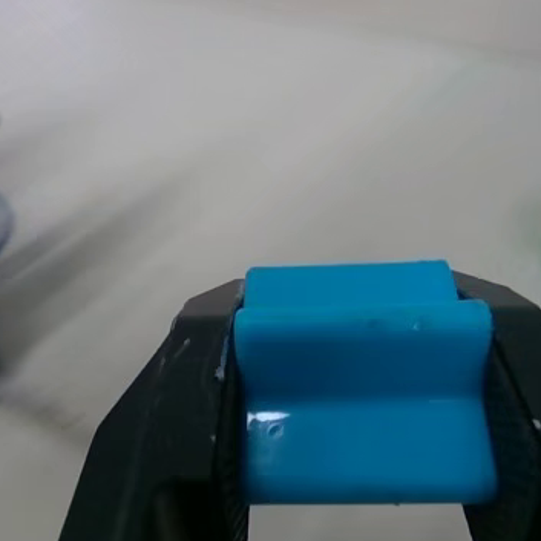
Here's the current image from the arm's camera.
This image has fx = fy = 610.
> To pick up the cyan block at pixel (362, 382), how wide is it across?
about 2.9cm
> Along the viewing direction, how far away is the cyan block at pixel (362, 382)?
about 7.2cm
